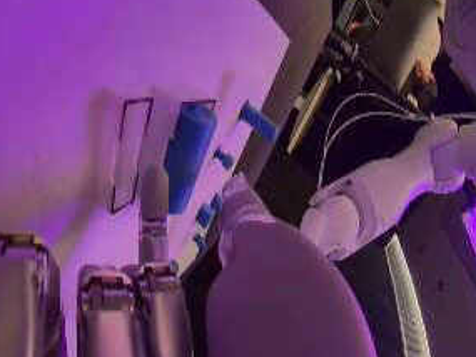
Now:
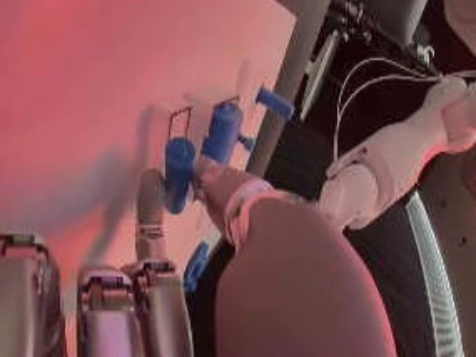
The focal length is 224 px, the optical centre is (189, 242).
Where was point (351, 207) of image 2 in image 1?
[331, 238]
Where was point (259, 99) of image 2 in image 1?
[243, 115]
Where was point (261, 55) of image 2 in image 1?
[248, 68]
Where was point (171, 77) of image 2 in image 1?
[134, 62]
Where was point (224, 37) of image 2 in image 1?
[205, 34]
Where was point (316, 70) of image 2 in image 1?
[307, 106]
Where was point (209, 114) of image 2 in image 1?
[176, 111]
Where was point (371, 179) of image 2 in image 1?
[354, 211]
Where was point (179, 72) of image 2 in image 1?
[145, 59]
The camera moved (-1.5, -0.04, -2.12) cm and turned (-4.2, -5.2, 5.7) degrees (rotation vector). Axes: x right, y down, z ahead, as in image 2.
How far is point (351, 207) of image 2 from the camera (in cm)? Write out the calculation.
Same point in image 1: (331, 238)
Lens distortion: too large to triangulate
Depth: about 30.5 cm
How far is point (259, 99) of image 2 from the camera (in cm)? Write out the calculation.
Same point in image 1: (243, 115)
Lens distortion: too large to triangulate
Depth: about 22.9 cm
